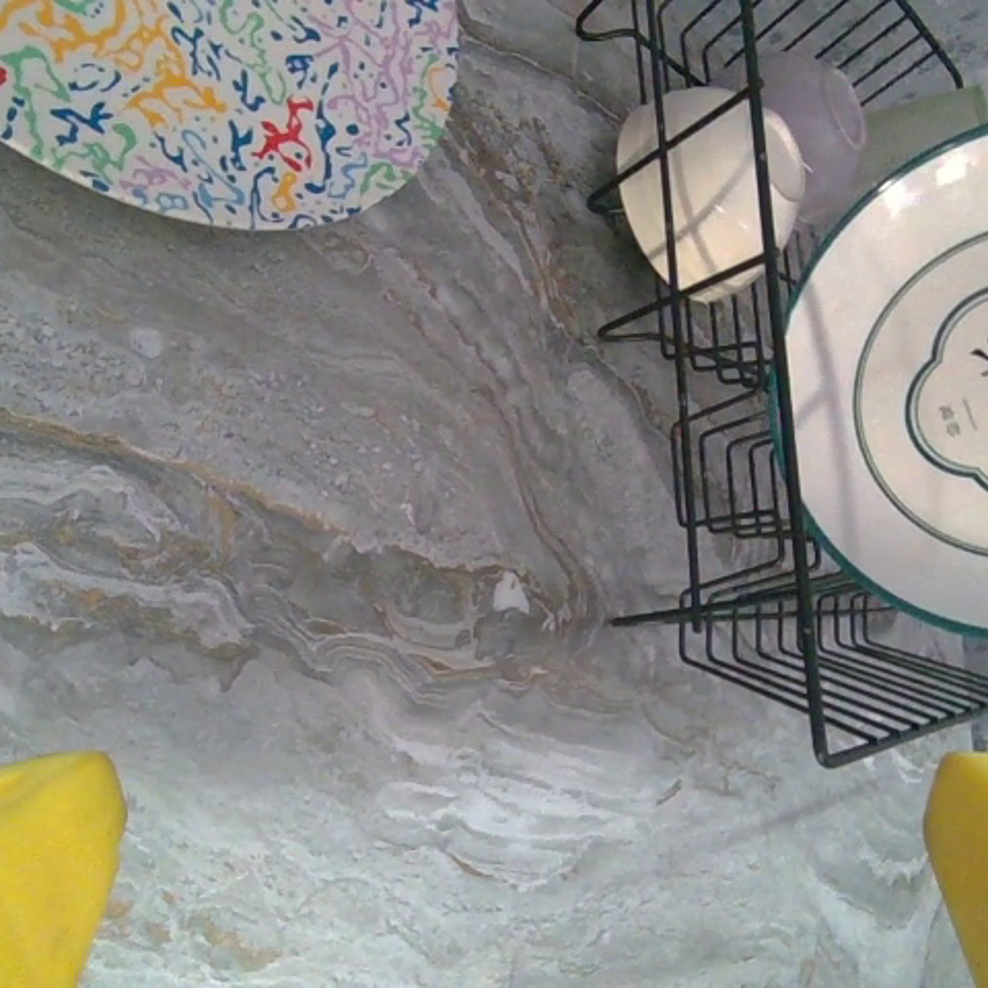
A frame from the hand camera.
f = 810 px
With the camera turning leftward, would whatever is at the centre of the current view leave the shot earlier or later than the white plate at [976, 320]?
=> Later
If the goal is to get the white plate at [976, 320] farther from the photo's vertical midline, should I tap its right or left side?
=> Left
